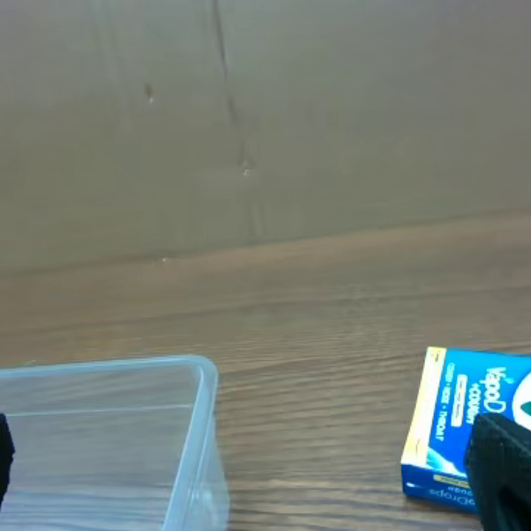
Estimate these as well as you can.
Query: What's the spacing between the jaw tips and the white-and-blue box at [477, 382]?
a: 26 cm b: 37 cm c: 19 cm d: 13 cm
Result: a
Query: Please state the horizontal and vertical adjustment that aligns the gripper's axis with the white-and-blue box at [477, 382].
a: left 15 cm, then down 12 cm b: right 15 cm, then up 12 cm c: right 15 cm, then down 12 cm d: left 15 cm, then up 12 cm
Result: c
